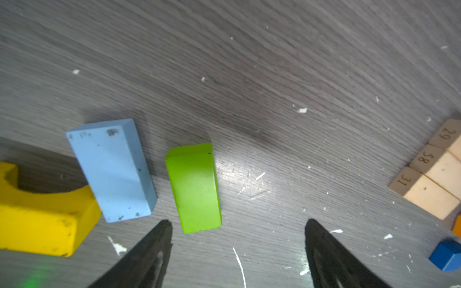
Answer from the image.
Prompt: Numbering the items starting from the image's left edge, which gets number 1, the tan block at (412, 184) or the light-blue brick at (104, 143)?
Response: the light-blue brick

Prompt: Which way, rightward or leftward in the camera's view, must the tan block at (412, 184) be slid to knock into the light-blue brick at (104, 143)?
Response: leftward

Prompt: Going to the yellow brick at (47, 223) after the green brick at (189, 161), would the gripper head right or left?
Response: left

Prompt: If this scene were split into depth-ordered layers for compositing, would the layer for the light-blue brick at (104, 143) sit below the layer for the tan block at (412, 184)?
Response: no

